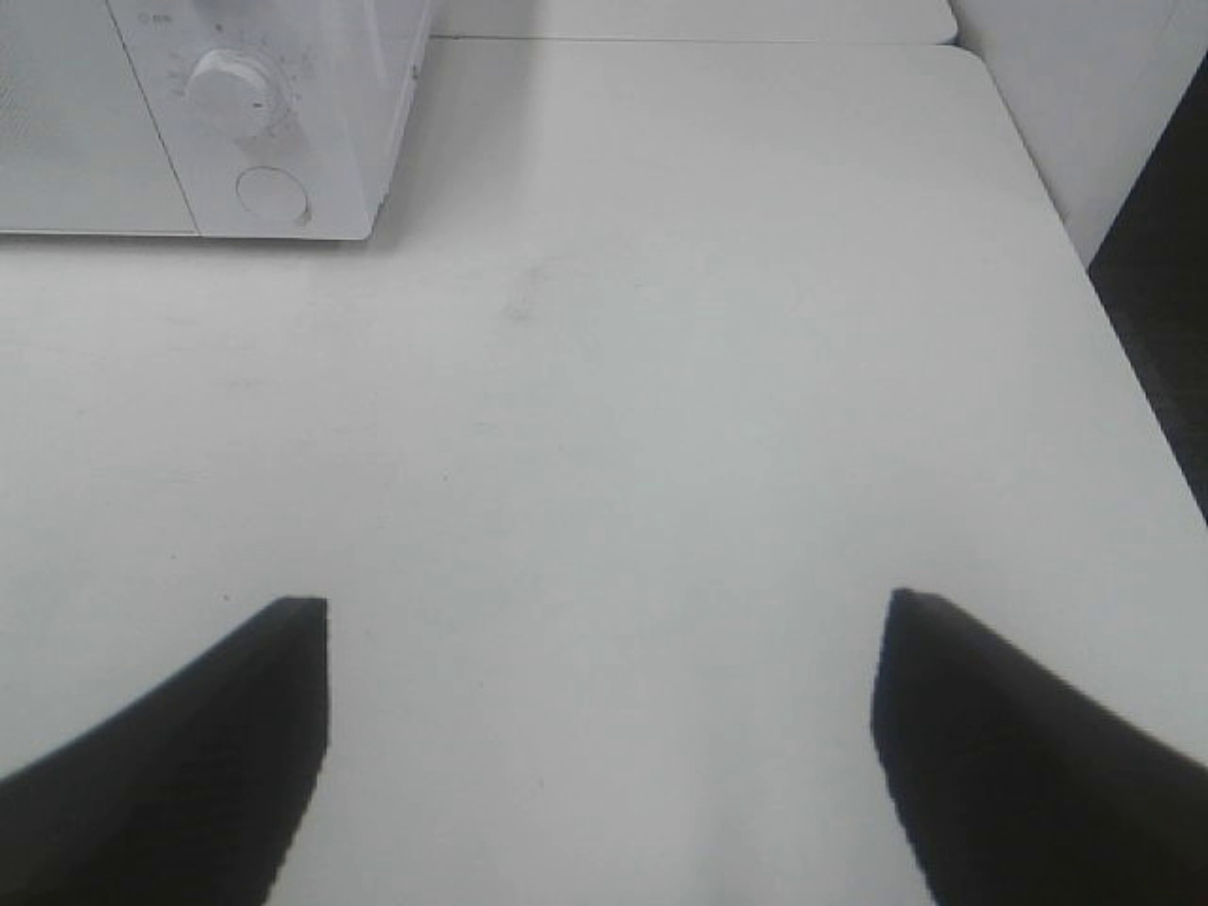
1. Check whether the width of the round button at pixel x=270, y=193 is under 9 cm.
Yes.
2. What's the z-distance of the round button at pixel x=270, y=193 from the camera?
48.9 cm.
